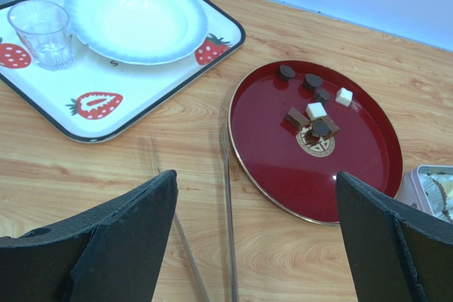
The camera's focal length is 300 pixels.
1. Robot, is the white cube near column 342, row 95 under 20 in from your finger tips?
yes
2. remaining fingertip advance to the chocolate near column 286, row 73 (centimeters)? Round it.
34 cm
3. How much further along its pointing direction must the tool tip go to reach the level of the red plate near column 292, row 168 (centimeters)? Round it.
18 cm
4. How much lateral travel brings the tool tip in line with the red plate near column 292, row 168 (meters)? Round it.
0.05 m right
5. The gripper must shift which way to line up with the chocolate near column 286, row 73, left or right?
right
